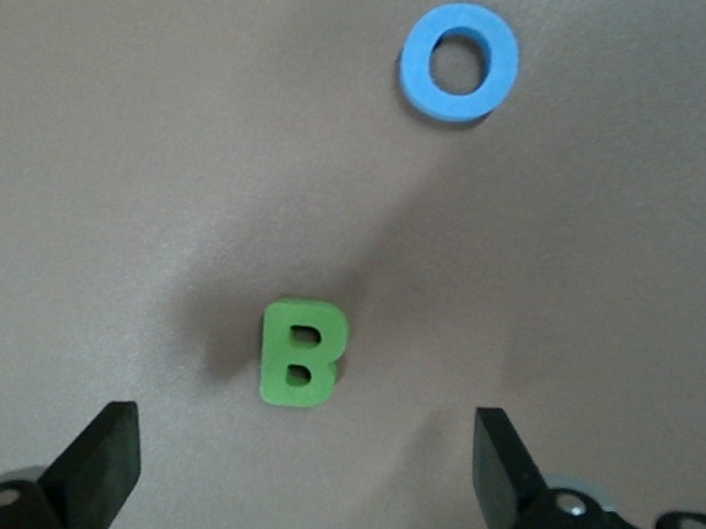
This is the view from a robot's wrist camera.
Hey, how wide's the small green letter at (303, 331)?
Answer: 2.4 centimetres
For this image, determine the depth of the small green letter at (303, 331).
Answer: 17.4 centimetres
